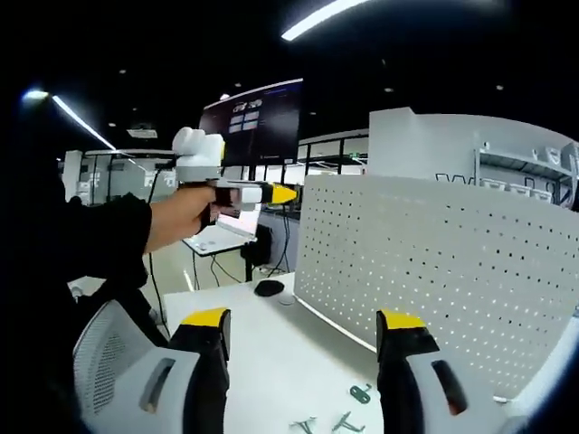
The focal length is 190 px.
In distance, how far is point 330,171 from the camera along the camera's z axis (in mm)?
4355

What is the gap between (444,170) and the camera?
6.691 ft

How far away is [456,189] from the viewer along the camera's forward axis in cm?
22.4

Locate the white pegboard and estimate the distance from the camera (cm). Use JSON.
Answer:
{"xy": [434, 271], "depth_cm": 25.5}

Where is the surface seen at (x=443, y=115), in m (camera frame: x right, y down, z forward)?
(2.101, -1.575, 1.894)

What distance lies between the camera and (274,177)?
5.236m

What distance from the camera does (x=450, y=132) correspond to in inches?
73.83

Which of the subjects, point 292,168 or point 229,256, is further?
point 292,168

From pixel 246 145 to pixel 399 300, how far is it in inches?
28.42

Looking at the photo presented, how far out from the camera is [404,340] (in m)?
0.067

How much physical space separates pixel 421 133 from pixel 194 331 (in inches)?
123.86

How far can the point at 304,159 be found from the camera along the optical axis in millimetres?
4745

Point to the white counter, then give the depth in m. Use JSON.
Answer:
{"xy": [270, 348], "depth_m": 0.339}

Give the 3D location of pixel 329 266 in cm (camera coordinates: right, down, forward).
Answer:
(6.9, 10.6, 44.9)

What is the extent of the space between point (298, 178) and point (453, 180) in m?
3.694

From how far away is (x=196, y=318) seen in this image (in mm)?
85

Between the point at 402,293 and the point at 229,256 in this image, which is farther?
the point at 229,256

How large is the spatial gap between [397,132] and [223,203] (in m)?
3.084

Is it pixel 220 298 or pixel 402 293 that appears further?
pixel 220 298
